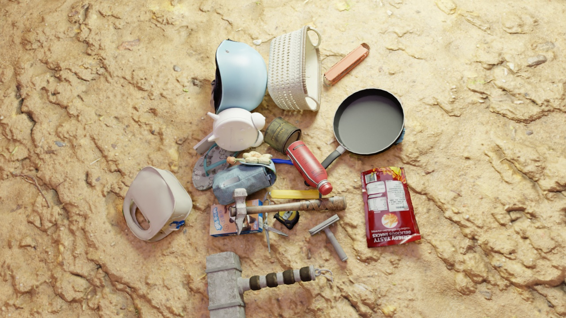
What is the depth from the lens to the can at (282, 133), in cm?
119.0
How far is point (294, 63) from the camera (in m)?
1.151
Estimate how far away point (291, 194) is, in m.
1.137
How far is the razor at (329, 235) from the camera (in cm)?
107.8
